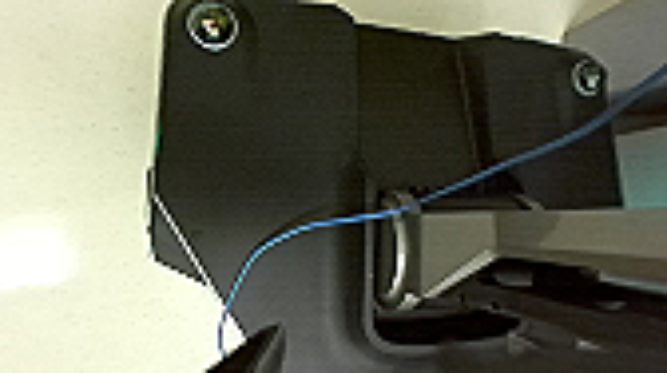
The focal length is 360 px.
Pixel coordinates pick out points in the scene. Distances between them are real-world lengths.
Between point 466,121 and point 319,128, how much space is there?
0.753 ft

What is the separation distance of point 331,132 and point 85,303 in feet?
1.72

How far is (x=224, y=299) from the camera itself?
1.188 feet

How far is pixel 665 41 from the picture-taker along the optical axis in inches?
26.08

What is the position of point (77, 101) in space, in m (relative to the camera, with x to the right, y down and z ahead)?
(-0.442, -0.148, 0.622)

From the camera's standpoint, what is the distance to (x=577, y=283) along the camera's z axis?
279mm

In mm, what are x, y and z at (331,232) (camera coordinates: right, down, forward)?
(-2, 49, 390)

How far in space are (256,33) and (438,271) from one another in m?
0.32

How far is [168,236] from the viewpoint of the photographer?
374 mm

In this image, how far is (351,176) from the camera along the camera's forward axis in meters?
0.40

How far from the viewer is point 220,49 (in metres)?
0.40

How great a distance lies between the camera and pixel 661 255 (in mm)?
163

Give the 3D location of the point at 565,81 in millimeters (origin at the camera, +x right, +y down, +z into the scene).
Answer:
(342, -156, 530)

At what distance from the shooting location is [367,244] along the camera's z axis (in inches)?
14.23

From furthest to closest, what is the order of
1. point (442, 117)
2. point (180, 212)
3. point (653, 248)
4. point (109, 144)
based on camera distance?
1. point (109, 144)
2. point (442, 117)
3. point (180, 212)
4. point (653, 248)

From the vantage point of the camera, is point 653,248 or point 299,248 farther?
point 299,248

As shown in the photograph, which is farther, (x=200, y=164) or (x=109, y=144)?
(x=109, y=144)

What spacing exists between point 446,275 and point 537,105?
0.35 metres

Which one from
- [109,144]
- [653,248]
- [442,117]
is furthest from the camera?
[109,144]

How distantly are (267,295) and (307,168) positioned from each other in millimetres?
141

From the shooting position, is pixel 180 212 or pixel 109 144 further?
pixel 109 144

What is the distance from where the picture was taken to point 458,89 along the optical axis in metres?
0.52

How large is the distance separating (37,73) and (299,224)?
56.6cm
